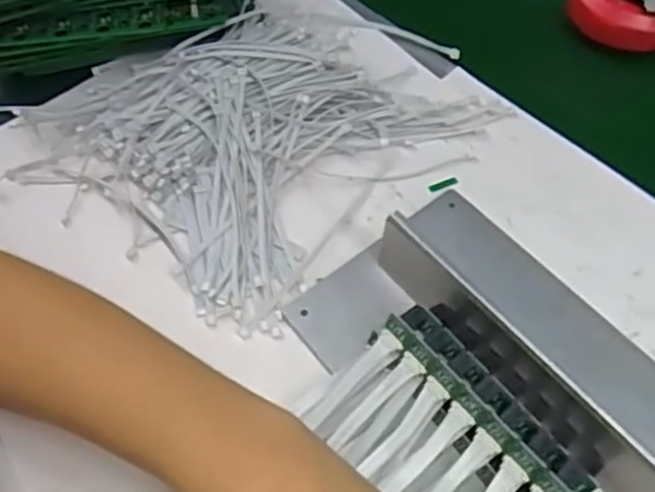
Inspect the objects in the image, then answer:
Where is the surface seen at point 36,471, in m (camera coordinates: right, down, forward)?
(-0.159, 0.123, 0.356)

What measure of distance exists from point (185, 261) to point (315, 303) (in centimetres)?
8.5

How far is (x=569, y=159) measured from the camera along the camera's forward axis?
0.459 meters

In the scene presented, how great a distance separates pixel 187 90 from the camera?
17.41 inches

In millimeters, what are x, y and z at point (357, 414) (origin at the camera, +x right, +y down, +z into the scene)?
(14, 84, 342)

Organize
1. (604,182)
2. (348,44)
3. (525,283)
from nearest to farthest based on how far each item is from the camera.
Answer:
1. (525,283)
2. (604,182)
3. (348,44)

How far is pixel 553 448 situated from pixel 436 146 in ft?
0.710

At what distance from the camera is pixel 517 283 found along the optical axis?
0.393 meters

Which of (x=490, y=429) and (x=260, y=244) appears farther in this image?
(x=260, y=244)

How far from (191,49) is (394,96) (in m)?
0.149

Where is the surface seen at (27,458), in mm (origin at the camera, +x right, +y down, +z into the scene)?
(-167, 117, 360)

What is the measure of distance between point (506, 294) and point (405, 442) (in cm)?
10.2

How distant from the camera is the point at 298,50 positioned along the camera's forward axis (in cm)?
46.7

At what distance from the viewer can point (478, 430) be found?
331 millimetres

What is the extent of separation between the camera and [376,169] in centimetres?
45.2

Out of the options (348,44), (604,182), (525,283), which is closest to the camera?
(525,283)

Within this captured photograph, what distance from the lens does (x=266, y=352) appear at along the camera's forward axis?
15.48 inches

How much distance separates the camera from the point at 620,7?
0.497 m

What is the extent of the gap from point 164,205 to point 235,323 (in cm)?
9.6

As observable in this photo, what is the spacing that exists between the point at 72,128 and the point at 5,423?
0.207m

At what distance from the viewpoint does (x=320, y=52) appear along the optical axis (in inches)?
18.40

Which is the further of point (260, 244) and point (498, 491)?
point (260, 244)

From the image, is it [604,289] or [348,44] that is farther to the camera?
[348,44]
